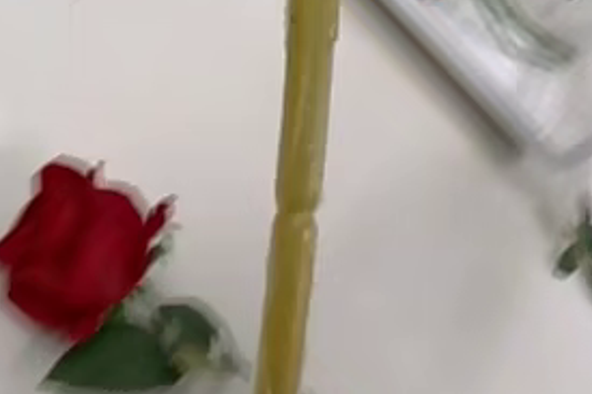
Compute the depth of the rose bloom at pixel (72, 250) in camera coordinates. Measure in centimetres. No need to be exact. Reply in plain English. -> The rose bloom at pixel (72, 250) lies at roughly 38 centimetres from the camera.
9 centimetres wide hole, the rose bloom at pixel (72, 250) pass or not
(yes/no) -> Yes
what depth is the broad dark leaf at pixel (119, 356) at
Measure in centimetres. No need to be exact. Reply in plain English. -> Seen from the camera, the broad dark leaf at pixel (119, 356) lies at a depth of 40 centimetres.
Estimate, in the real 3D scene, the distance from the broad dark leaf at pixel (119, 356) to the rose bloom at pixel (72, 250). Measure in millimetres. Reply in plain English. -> The vector from the broad dark leaf at pixel (119, 356) to the rose bloom at pixel (72, 250) has a length of 56 millimetres.
